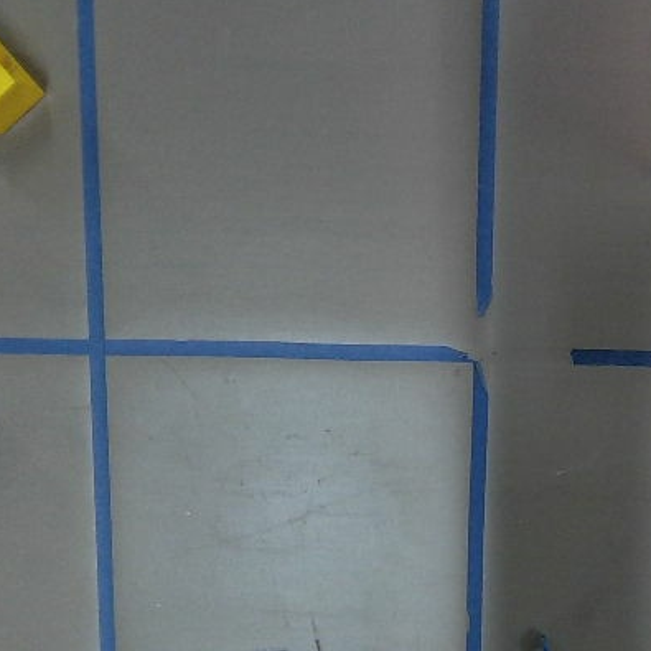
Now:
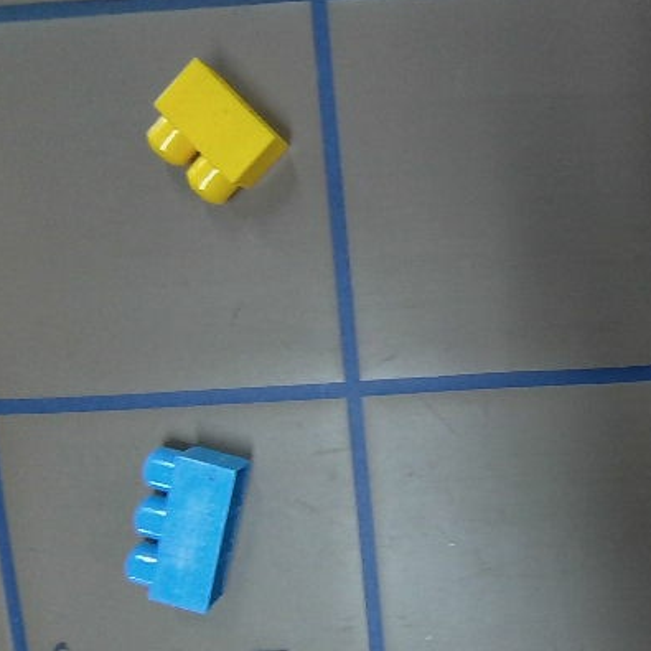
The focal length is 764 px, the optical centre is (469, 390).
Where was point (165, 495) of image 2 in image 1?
out of view
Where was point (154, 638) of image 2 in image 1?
out of view
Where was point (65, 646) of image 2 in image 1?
out of view
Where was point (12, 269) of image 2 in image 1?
out of view
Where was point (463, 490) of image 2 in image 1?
[200, 461]
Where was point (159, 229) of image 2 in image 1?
out of view
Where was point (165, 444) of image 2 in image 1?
out of view
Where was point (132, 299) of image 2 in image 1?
out of view
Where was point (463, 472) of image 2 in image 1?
[201, 443]
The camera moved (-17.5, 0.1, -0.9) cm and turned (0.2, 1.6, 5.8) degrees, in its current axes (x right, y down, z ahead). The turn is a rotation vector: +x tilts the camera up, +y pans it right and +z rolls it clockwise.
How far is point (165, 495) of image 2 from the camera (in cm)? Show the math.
Same point in image 1: out of view, so can't triangulate
Depth by eye ~ 49.4 cm
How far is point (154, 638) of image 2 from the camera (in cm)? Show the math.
Same point in image 1: out of view, so can't triangulate
Depth by eye ~ 51.0 cm
